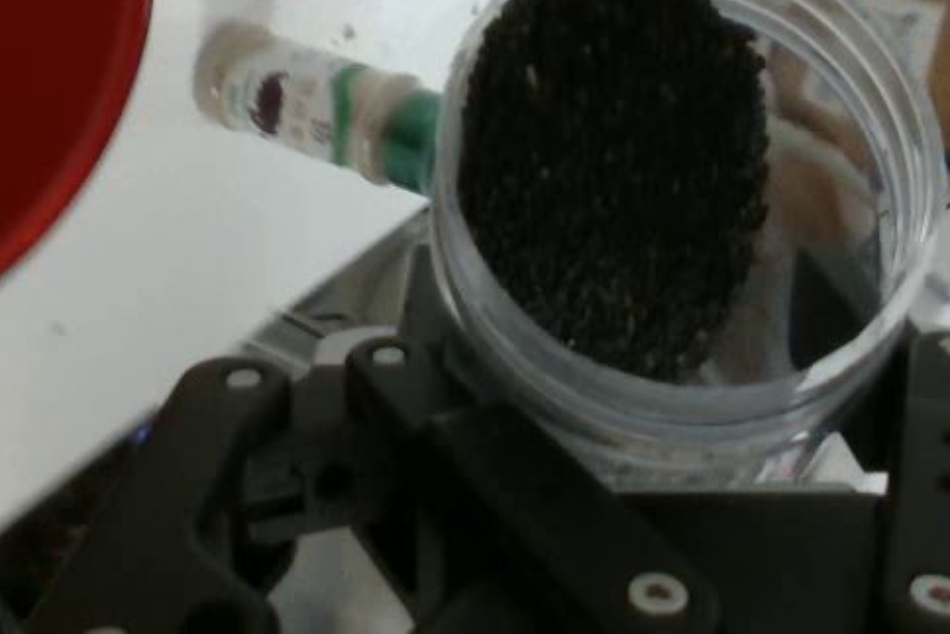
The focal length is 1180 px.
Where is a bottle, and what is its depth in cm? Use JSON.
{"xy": [311, 106], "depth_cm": 38.8}
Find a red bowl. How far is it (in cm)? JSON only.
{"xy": [24, 46], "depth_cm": 30.0}
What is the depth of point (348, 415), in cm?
14.2
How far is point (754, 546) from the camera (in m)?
0.109
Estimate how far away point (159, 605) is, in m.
0.099
